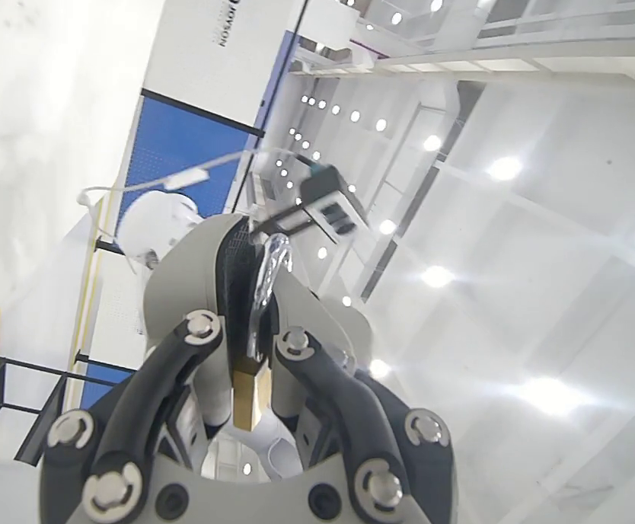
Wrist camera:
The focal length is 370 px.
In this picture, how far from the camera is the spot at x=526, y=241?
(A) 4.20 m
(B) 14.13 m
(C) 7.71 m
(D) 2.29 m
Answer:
C
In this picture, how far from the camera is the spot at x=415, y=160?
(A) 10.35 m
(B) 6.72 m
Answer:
A
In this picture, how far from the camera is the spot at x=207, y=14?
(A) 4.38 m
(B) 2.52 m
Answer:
B
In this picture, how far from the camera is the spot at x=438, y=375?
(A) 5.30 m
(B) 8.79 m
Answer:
B
